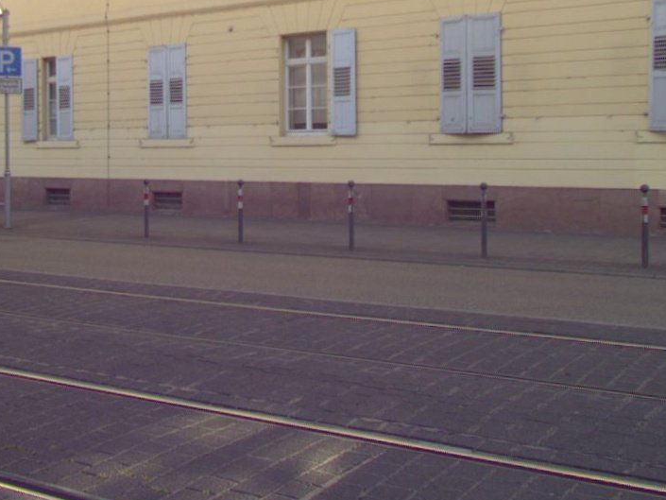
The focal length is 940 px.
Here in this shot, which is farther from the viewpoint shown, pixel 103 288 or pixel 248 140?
pixel 248 140

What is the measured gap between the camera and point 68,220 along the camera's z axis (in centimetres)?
2031

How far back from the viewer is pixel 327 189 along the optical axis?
18621mm

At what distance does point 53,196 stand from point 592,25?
524 inches

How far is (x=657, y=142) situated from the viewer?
614 inches

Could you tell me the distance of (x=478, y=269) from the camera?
12506 mm

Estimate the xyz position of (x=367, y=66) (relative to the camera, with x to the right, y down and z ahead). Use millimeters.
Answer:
(651, -3358, 17913)

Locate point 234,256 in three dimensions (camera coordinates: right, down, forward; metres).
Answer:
(-1.47, 0.09, 14.03)

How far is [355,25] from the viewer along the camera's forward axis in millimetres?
17931

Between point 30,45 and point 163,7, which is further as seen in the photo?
point 30,45

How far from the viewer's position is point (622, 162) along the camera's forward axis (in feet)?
52.1

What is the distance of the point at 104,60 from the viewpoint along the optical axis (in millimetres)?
21295

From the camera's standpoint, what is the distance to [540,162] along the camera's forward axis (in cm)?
1652

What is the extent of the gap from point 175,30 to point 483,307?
42.4ft

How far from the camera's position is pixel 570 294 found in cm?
1024

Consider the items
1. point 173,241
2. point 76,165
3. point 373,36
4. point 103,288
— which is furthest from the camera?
point 76,165

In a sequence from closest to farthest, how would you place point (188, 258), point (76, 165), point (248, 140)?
point (188, 258) → point (248, 140) → point (76, 165)

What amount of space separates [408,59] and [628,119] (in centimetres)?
391

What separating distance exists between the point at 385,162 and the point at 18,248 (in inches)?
273

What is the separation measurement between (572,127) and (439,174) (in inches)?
95.9

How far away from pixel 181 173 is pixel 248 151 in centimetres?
186

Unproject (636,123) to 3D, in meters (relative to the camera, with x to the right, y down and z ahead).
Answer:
(4.70, -1.99, 15.73)

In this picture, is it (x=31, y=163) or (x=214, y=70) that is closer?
(x=214, y=70)
